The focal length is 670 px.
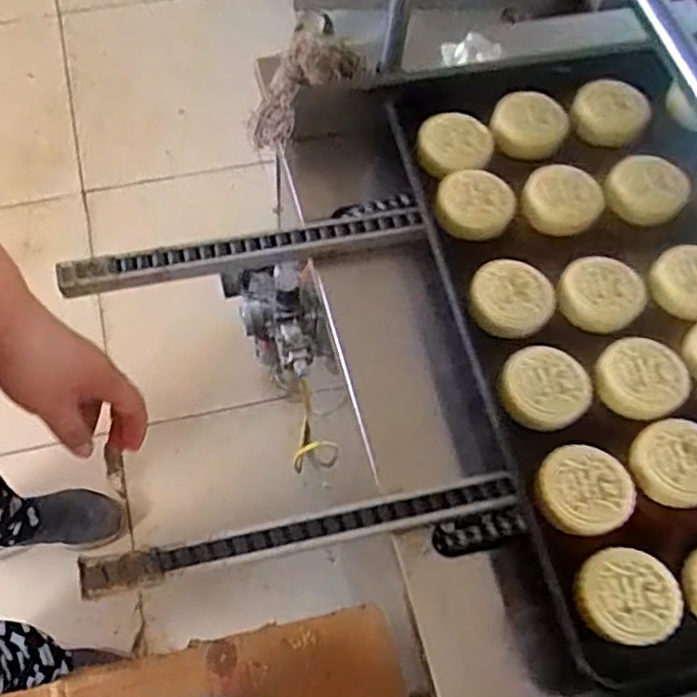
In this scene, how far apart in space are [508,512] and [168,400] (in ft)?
2.902

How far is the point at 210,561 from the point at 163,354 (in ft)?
2.753

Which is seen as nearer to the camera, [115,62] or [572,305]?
[572,305]

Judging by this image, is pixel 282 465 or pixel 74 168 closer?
pixel 282 465

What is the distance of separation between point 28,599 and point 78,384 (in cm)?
85.2

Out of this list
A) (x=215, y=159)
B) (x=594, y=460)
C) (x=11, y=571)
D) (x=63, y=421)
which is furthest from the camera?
(x=215, y=159)

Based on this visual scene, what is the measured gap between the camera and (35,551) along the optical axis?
1149 millimetres

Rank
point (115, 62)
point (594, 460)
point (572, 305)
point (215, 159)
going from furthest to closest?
point (115, 62), point (215, 159), point (572, 305), point (594, 460)

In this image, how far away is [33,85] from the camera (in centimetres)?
171.4

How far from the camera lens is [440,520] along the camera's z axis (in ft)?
1.777

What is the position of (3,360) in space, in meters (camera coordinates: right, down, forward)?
(-0.226, 0.009, 0.427)

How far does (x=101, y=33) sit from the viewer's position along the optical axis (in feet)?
6.112

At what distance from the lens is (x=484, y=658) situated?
510 millimetres

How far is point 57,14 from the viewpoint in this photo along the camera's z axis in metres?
1.862

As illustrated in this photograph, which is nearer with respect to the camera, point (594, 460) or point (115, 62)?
point (594, 460)

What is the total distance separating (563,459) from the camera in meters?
0.542

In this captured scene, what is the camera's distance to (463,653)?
1.666ft

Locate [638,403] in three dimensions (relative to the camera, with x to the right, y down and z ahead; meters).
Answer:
(0.248, 0.051, 0.591)

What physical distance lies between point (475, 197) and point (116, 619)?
899 mm

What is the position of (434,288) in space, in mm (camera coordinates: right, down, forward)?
(84, -56, 691)

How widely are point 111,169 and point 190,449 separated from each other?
731 mm

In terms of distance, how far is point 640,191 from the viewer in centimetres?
71.2

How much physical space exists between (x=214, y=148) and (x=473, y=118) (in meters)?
0.992
